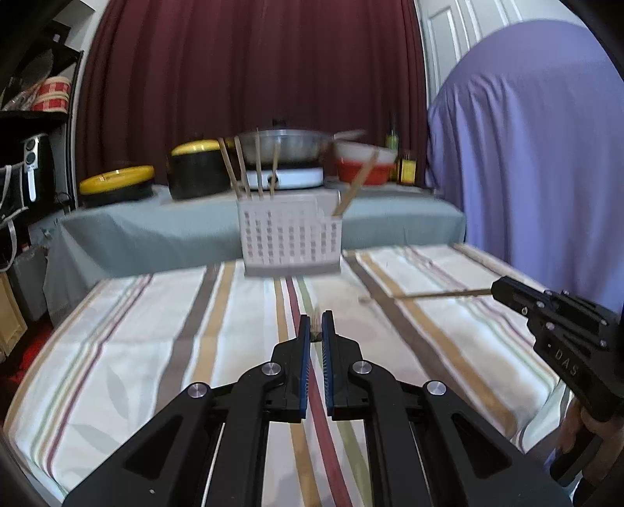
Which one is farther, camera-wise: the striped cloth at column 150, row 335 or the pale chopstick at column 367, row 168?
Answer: pale chopstick
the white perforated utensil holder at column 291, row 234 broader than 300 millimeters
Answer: no
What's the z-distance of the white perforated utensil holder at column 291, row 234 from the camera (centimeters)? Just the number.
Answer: 41.1
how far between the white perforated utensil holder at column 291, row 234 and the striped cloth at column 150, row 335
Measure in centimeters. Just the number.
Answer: 28.2
